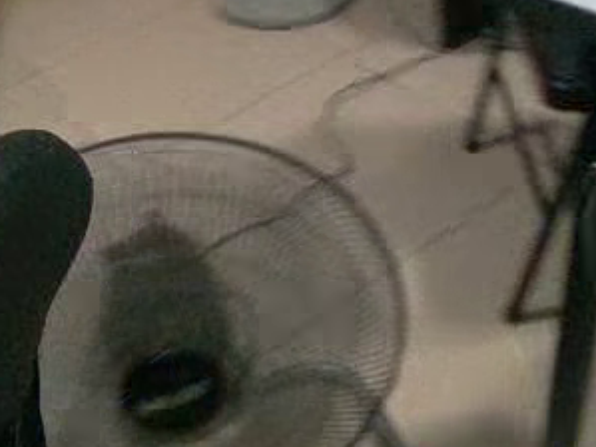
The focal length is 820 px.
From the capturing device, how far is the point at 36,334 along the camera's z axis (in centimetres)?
8.7

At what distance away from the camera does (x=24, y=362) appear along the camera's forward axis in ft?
0.271

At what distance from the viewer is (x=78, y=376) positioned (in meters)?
0.765

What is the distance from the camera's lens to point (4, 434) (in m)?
0.077

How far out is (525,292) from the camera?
3.463 ft

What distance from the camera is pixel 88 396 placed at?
2.483 feet

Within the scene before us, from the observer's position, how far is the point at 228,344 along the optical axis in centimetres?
77.4
